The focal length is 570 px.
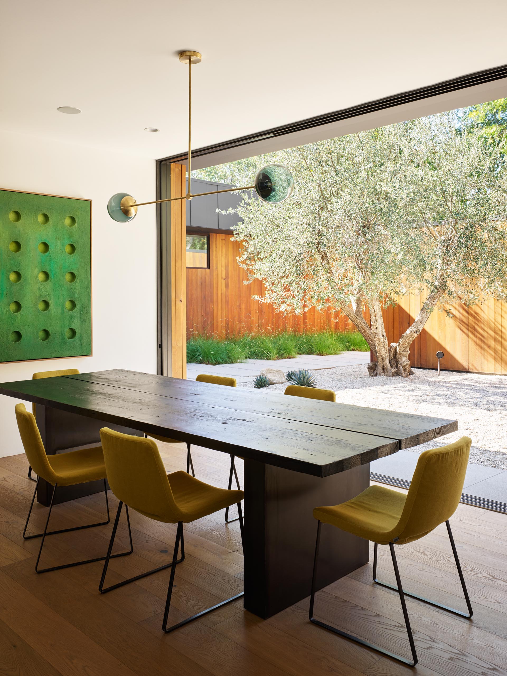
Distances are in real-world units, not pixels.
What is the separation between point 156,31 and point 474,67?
182 cm

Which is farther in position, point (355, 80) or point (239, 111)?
point (239, 111)

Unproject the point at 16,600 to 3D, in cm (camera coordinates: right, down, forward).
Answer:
(-101, 112, 241)

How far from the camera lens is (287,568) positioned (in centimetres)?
236

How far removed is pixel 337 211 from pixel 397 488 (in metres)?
3.38

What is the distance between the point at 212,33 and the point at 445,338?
4.80m

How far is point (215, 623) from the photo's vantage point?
2246 millimetres

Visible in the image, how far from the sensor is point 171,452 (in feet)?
15.4

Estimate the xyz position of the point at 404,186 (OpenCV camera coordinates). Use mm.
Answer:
(1576, -1579, 5914)

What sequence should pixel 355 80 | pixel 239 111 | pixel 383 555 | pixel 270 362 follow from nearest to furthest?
pixel 383 555 → pixel 355 80 → pixel 239 111 → pixel 270 362

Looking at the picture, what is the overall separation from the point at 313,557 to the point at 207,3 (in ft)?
8.34

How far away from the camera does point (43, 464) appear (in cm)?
270

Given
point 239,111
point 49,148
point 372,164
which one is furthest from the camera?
point 372,164

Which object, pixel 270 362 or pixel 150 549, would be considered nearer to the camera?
pixel 150 549

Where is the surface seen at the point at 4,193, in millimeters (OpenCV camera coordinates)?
(-2009, -1166, 4574)

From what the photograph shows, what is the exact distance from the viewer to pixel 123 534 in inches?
122

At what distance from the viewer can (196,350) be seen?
9.95 metres

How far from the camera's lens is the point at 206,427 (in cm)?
238

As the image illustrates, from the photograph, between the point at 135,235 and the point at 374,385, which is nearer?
the point at 135,235

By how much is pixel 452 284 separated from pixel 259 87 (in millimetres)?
3431

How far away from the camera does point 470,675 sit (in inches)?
74.7

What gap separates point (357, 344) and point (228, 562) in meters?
6.72

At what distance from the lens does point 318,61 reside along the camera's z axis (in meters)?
3.23
